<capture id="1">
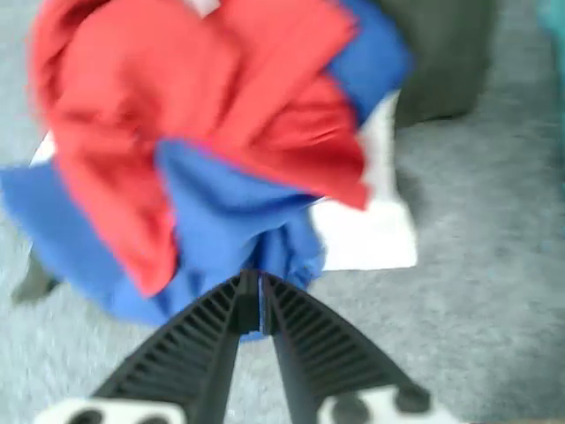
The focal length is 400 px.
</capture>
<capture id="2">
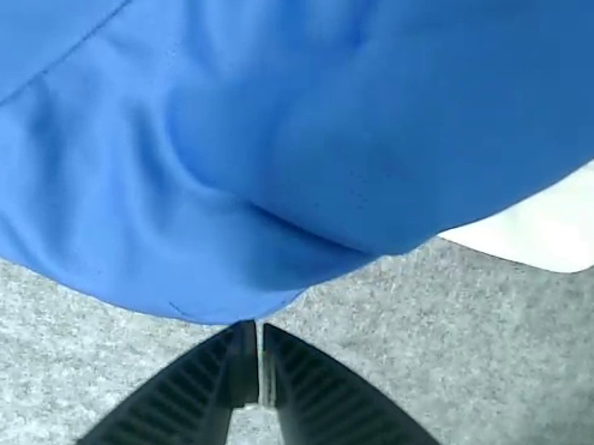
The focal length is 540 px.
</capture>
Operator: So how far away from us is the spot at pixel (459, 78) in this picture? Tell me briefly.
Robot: Depth: 106 millimetres.
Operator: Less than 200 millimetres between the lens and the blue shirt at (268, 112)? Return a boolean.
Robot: true
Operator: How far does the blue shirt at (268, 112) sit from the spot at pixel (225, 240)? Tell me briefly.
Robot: approx 35 millimetres
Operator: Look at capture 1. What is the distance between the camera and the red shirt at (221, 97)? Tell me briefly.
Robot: It's 172 millimetres away.
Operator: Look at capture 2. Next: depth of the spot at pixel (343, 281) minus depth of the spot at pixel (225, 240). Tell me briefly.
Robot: The spot at pixel (343, 281) is 75 millimetres farther back.
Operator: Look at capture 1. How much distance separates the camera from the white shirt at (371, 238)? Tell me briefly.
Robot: 213 millimetres from the camera.
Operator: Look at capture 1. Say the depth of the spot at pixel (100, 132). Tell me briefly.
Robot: I'd say 171 millimetres.
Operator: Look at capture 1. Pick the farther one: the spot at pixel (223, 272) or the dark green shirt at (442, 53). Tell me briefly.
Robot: The dark green shirt at (442, 53).
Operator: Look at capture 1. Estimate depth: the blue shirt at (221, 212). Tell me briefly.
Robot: About 189 millimetres.
